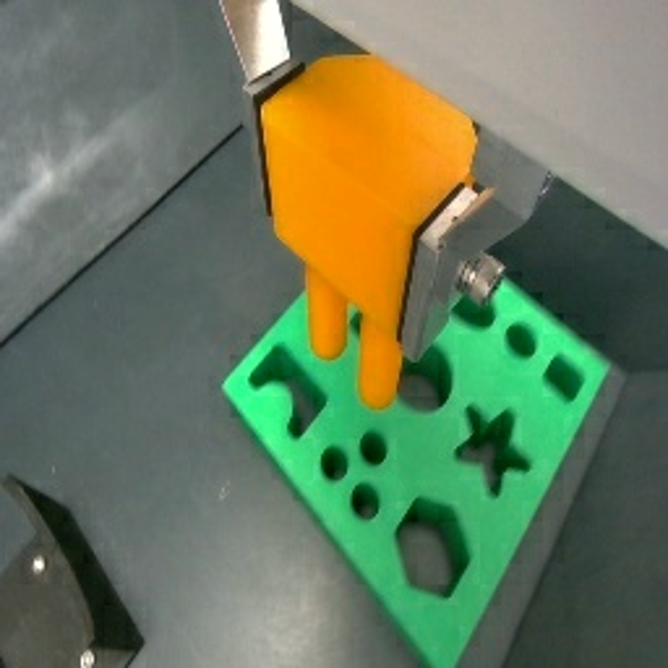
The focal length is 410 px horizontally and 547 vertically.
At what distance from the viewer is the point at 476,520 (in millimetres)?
293

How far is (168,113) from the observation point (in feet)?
1.643

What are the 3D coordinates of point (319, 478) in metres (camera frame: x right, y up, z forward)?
(-0.005, -0.083, 0.310)

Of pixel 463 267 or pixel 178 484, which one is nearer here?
pixel 463 267

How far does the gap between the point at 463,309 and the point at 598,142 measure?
35.7 cm

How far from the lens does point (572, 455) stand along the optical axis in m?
0.358

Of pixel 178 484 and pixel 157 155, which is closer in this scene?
pixel 178 484

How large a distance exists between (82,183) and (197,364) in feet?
0.708

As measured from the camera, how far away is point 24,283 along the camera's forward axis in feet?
1.418

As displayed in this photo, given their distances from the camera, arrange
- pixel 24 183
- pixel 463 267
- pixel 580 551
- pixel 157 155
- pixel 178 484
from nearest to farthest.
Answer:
pixel 463 267 < pixel 580 551 < pixel 178 484 < pixel 24 183 < pixel 157 155

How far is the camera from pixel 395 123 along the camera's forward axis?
125mm

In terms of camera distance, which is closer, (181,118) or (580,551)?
(580,551)

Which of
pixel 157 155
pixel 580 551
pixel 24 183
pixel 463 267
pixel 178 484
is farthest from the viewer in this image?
pixel 157 155

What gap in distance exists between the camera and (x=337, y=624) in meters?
0.314

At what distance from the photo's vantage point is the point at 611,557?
0.294 meters

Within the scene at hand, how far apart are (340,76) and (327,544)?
0.921 ft

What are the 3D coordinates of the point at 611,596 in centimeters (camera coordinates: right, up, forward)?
(19.7, -13.6, 27.9)

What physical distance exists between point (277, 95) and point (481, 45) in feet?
0.278

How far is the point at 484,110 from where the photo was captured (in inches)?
2.77

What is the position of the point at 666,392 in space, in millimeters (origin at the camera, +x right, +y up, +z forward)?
(289, -38, 343)

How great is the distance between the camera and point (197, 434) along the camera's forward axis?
1.250 ft

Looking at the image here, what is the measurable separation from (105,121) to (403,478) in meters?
0.444

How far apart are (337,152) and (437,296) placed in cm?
4.3
